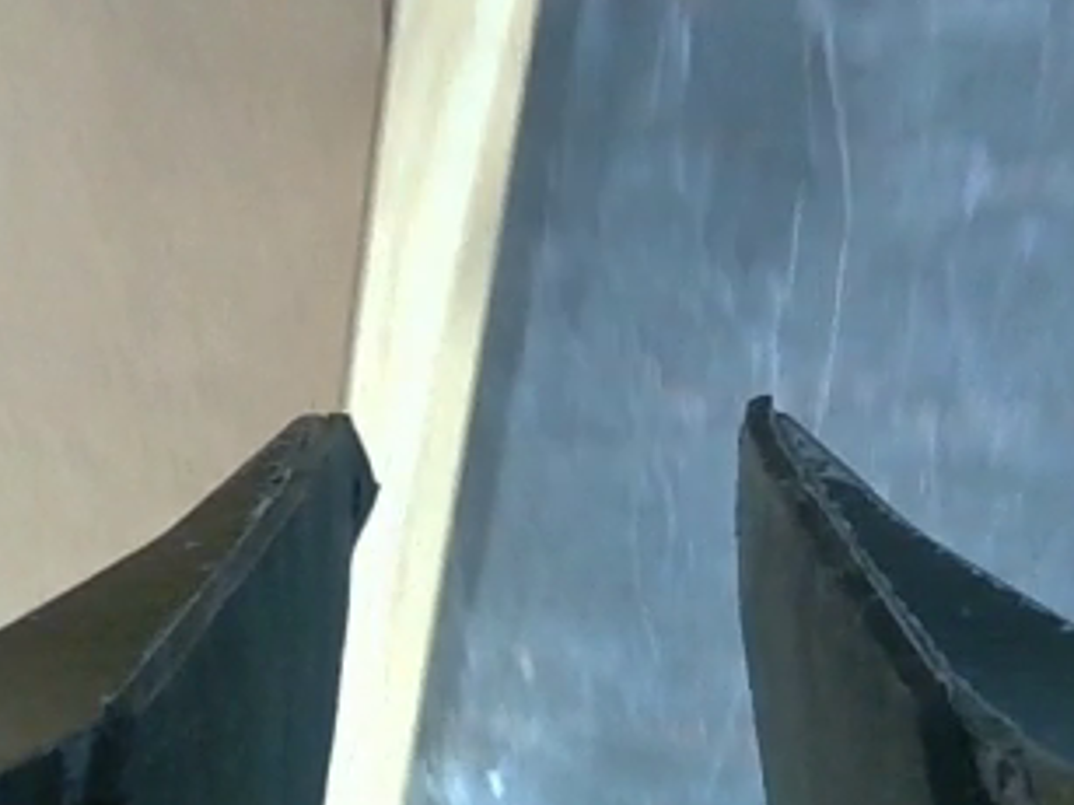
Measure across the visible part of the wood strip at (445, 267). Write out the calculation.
True size ~ 1.6 cm
Endpoints: (364, 255), (492, 274)
Apparent size = sqrt((492 - 364)**2 + (274 - 255)**2) = 129 px
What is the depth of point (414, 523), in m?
0.20
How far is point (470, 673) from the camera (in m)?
0.23
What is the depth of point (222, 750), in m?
0.08
